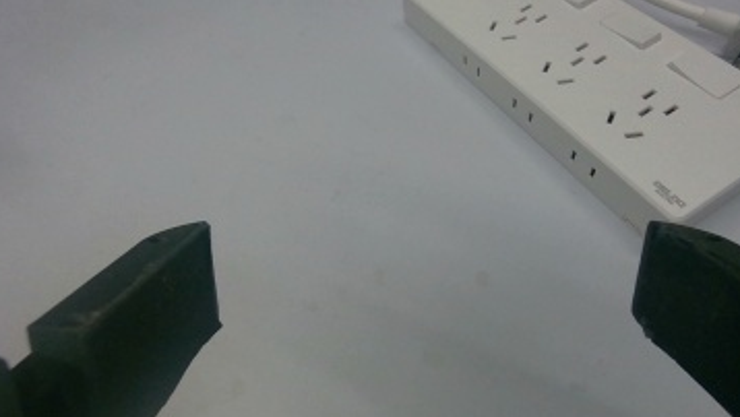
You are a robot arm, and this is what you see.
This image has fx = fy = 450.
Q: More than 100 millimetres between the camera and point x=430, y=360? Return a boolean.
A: True
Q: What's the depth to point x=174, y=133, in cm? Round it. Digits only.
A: 29
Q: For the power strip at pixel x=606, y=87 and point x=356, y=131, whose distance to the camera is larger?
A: point x=356, y=131
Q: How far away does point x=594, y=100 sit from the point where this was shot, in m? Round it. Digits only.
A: 0.21
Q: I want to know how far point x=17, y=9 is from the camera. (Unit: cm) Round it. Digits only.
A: 42
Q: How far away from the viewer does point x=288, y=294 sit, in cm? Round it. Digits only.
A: 22
